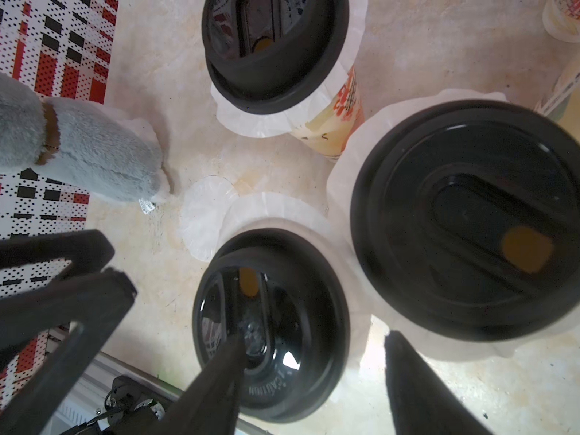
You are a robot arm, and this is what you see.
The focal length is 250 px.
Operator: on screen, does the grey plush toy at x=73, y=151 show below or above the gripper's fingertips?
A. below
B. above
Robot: B.
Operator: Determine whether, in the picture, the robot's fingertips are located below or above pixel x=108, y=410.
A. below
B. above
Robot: B.
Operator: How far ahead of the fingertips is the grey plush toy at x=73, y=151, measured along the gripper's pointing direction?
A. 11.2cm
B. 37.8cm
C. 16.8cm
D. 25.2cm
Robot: D.
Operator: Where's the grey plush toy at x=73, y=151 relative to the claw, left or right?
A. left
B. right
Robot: A.
